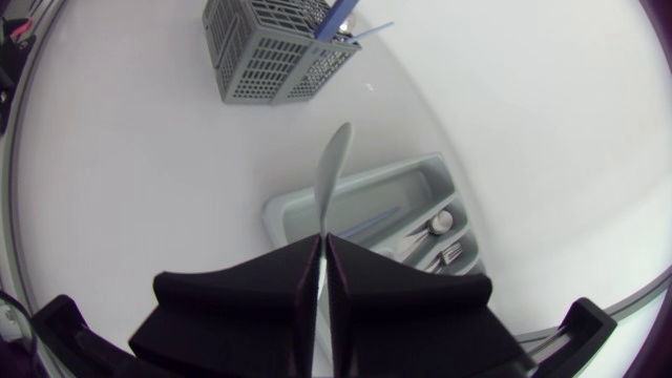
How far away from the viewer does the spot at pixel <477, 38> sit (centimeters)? 49
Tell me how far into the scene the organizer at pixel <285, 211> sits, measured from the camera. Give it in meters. 0.22
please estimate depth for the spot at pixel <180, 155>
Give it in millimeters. 210
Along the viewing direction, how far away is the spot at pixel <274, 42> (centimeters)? 20
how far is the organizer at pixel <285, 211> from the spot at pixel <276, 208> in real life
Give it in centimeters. 1
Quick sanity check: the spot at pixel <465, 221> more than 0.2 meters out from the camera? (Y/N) Y
